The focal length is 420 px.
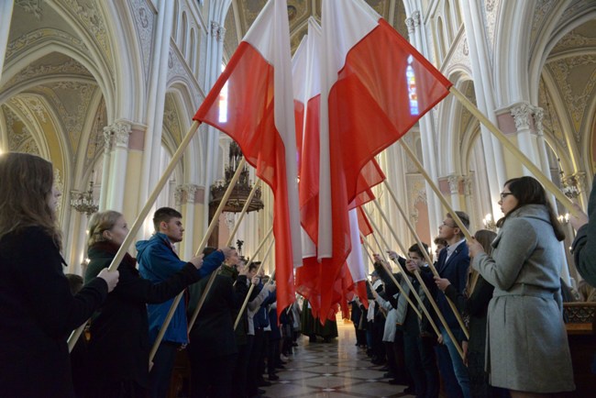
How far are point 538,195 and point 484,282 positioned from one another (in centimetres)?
54

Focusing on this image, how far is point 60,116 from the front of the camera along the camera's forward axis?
43.7 feet

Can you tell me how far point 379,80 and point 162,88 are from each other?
715cm

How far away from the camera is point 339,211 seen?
269 centimetres

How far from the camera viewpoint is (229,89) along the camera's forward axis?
2.78 metres

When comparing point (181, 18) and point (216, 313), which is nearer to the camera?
point (216, 313)

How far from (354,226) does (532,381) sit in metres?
2.05

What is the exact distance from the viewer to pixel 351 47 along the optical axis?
299cm

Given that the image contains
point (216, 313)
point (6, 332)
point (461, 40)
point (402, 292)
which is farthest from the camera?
point (461, 40)

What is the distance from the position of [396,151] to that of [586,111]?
767cm

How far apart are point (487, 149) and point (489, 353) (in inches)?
273

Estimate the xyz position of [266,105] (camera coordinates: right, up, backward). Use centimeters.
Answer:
(-22, 65, -290)

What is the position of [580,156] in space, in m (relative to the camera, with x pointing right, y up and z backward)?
(9.28, 1.40, -13.70)

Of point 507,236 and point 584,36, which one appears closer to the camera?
point 507,236

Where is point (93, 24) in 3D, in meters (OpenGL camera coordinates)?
(-4.10, 3.49, -8.34)

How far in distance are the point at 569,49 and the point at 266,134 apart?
11667mm

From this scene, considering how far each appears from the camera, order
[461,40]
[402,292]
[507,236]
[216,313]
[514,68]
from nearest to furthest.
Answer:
[507,236], [216,313], [402,292], [514,68], [461,40]

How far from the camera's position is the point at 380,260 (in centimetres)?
380

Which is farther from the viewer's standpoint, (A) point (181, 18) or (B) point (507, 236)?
(A) point (181, 18)

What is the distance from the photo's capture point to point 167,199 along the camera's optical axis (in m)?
18.8

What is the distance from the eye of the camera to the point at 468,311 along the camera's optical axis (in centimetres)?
235

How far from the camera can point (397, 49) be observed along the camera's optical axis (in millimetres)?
2838

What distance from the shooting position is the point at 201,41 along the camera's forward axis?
12789mm
